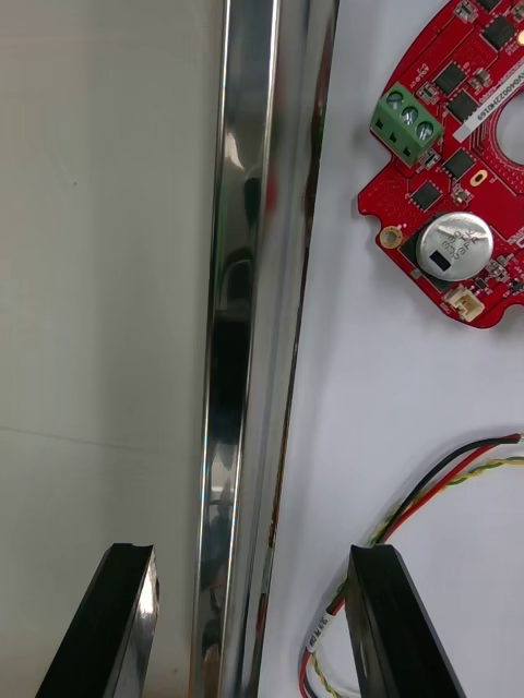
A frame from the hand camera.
the surface at (68, 40) distance from viewpoint - 11.9cm
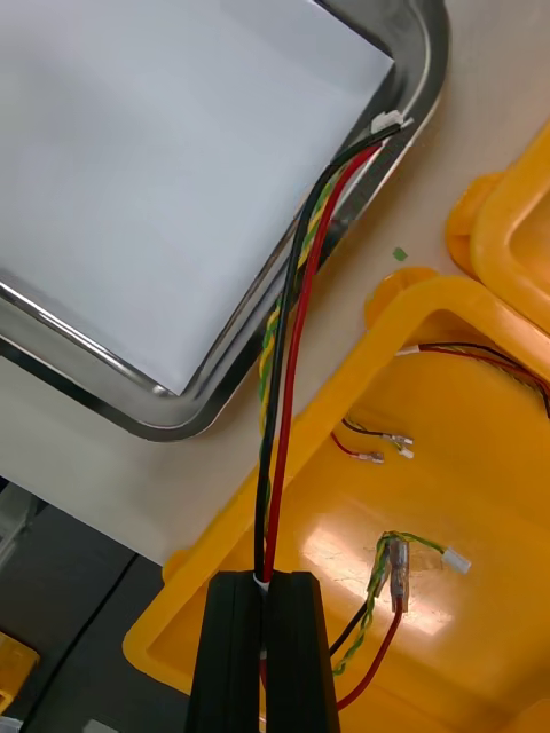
the surface at (390, 495) distance from viewpoint - 30.0cm
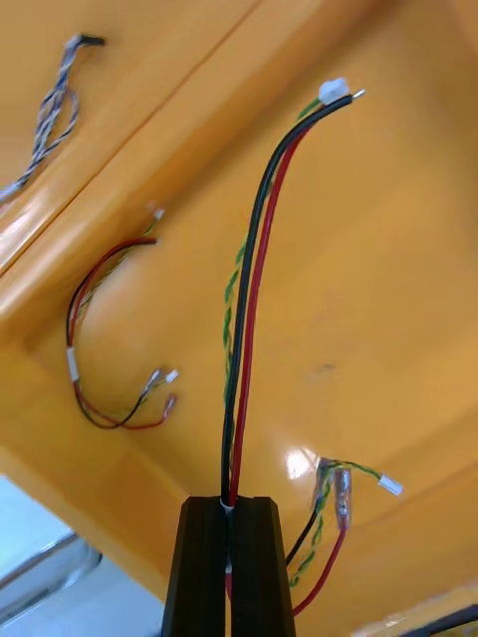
the surface at (358, 283) distance from viewpoint - 23.1cm
